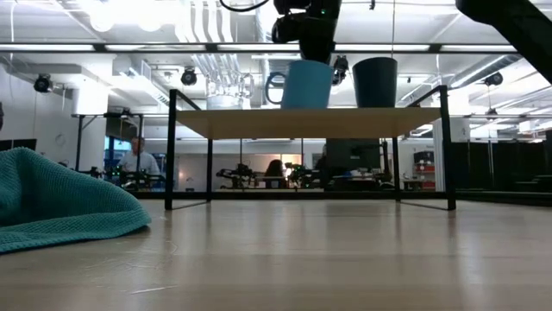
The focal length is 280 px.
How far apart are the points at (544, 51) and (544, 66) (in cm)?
2.5
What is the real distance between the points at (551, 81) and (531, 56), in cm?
4.6
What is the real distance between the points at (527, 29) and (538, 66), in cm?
5.9
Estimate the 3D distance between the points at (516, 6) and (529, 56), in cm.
7.6
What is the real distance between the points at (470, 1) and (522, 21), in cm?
8.0
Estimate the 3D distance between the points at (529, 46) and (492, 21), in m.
0.066
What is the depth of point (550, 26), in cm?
39.4
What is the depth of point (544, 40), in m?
0.394
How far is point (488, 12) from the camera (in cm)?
43.4
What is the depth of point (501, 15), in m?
0.419
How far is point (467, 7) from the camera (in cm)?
46.0
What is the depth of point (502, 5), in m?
0.413
